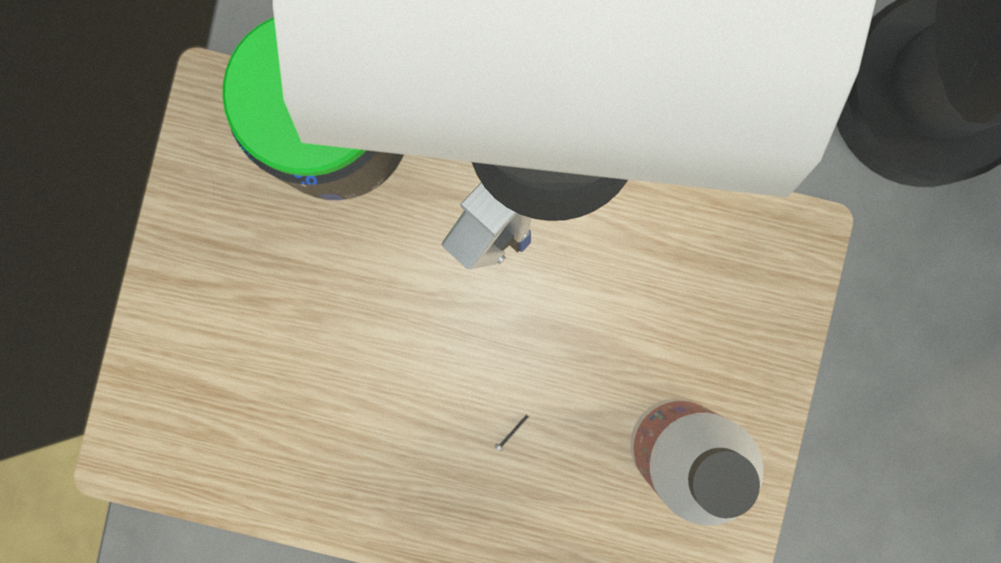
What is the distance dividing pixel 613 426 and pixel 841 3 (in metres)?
0.427

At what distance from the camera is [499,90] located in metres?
0.203

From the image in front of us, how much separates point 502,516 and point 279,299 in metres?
0.179

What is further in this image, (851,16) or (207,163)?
(207,163)

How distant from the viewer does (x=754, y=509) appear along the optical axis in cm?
59.2

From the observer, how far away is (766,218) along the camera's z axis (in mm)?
595

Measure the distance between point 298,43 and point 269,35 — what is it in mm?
311

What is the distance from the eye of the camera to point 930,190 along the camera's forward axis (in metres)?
0.597

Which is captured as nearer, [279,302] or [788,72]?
[788,72]

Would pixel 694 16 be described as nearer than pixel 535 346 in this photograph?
Yes

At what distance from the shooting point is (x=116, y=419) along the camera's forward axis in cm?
59.3

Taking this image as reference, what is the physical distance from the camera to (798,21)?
0.619ft

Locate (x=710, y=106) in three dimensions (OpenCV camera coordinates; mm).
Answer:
(41, -34, 201)

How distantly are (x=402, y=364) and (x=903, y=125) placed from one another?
12.17 inches

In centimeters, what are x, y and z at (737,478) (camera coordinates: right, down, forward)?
(10.6, 8.8, 46.1)

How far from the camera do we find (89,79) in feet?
3.776

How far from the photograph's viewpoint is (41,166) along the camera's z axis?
1080 mm

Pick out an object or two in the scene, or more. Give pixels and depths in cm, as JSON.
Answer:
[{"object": "bolt", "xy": [510, 434], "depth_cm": 58.8}]
